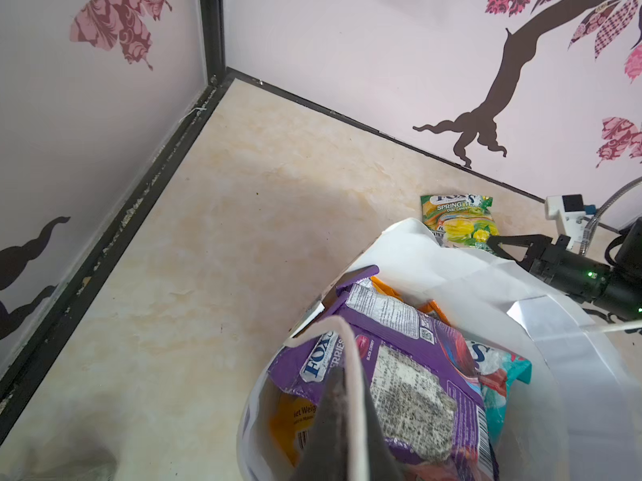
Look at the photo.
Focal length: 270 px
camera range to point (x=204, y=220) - 42 cm
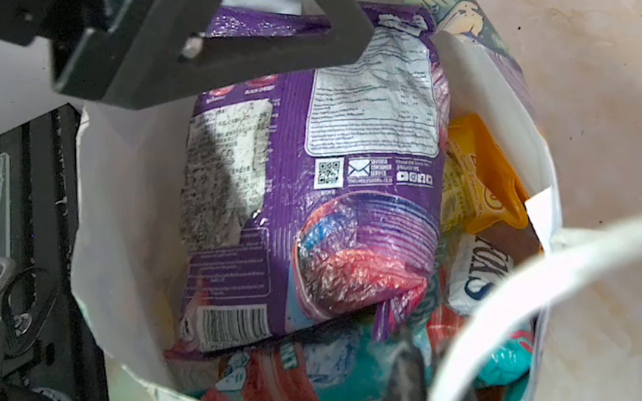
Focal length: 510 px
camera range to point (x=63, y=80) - 13 cm
